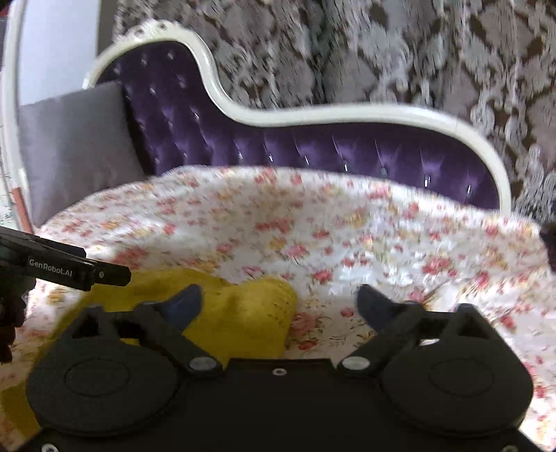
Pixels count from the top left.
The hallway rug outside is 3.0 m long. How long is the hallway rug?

3.0 m long

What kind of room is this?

A bedroom

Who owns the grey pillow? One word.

Unknown

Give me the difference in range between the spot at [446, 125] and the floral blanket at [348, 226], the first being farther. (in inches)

Estimated 2.4 inches.

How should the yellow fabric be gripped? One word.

Gently

